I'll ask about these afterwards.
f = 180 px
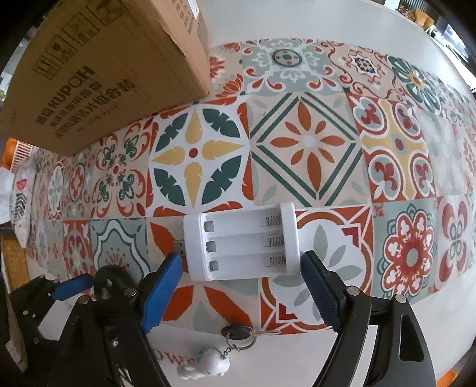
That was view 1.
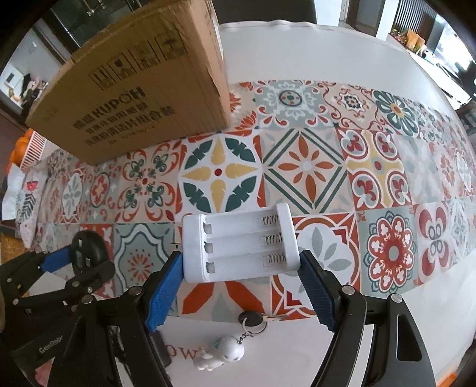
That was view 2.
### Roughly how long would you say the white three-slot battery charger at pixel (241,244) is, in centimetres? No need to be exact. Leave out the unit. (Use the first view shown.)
7

